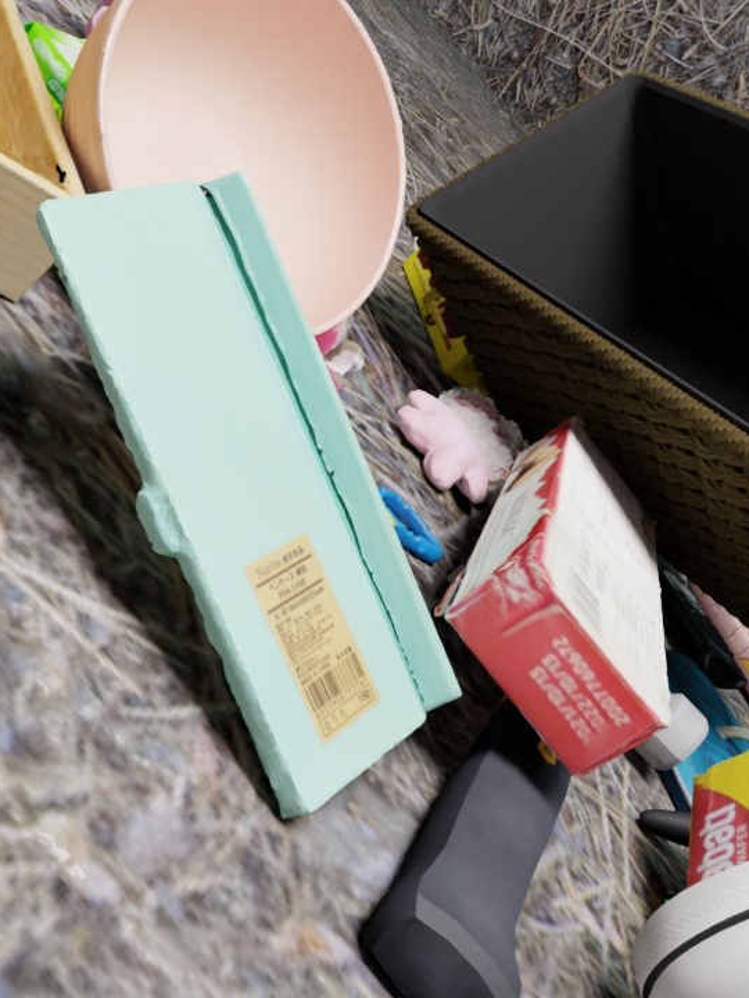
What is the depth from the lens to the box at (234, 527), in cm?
40.4
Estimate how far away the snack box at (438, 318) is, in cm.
88.2
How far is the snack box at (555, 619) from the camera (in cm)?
54.0
